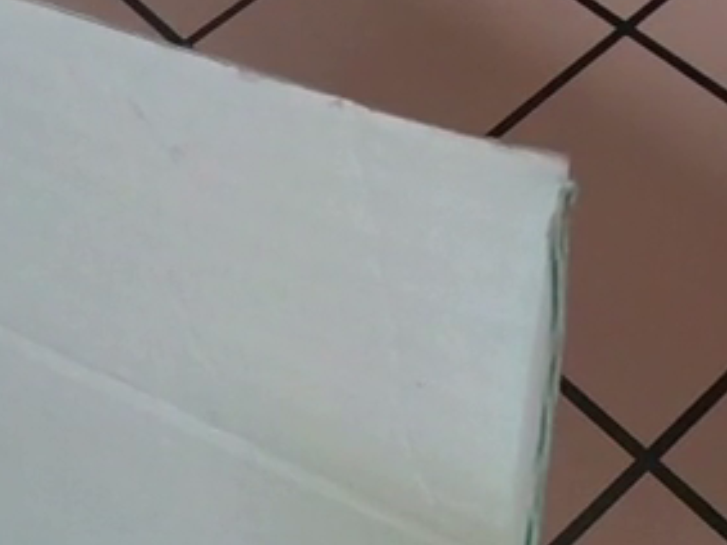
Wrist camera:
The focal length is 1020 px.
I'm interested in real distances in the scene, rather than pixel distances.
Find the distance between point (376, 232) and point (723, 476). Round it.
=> 18 centimeters
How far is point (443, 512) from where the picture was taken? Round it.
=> 10 centimeters
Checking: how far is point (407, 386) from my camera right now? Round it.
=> 9 centimeters
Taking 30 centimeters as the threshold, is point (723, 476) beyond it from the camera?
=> No
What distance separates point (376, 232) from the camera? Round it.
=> 8 centimeters
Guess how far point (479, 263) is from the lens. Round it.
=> 8 centimeters
